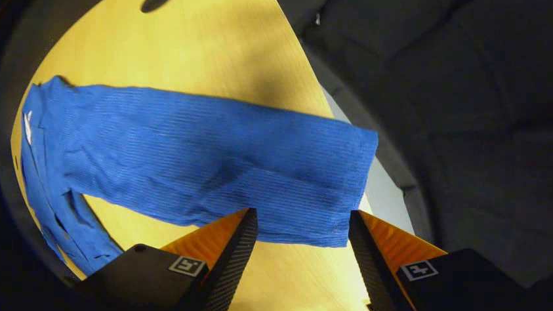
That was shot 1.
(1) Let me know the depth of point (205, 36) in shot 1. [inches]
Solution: Around 7.3 inches
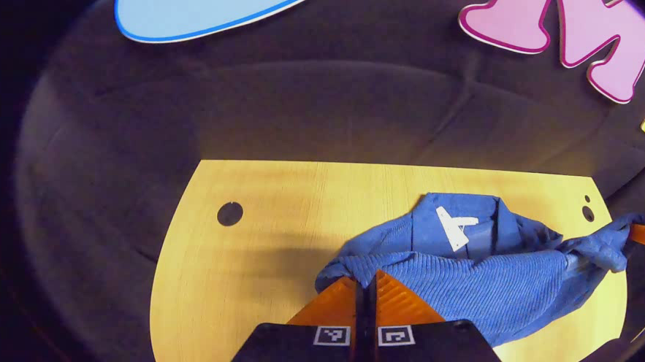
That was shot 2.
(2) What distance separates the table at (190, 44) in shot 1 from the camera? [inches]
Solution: Around 7.4 inches
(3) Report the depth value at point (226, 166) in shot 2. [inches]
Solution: Around 19.7 inches
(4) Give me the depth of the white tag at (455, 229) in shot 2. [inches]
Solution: Around 13.7 inches
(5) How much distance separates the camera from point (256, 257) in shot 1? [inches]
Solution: Around 8.3 inches
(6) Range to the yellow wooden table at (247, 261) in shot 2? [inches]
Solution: Around 14.8 inches
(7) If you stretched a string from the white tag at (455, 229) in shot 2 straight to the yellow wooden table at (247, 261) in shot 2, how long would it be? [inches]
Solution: Around 14.6 inches
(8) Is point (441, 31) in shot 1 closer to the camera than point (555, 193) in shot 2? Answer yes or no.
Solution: Yes
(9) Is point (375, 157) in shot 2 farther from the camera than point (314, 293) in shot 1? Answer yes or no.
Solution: Yes
